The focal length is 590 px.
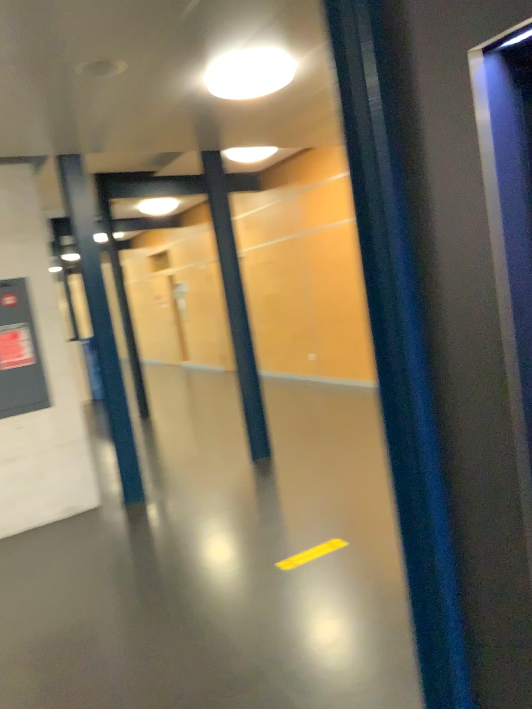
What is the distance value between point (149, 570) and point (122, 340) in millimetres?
1745

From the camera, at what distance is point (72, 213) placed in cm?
428

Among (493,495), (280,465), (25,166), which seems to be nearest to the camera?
(493,495)

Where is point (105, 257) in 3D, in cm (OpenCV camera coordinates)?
(-116, -65, 430)

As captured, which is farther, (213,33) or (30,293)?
(30,293)

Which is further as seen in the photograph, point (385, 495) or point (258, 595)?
point (385, 495)

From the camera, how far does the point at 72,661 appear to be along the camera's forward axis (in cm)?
253

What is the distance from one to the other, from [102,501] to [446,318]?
368 centimetres

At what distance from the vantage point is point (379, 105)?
1.51 metres

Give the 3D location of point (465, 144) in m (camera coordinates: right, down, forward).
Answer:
(0.45, -0.45, 1.32)

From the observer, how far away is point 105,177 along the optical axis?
14.9ft

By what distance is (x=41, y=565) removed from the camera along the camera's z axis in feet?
11.8

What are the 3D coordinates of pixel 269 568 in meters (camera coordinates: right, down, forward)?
(0.02, 1.14, 3.06)

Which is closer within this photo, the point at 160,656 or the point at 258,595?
the point at 160,656

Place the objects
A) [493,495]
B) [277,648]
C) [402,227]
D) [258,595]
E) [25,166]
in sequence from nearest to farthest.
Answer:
1. [493,495]
2. [402,227]
3. [277,648]
4. [258,595]
5. [25,166]

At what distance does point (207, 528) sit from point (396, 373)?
243cm

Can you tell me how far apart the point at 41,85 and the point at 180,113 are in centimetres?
93

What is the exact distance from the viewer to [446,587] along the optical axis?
1676 millimetres

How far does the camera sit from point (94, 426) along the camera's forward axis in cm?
454

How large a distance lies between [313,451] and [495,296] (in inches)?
149

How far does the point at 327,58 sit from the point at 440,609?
2.57 meters

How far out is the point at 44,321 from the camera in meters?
4.29

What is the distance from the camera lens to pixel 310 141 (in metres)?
4.77
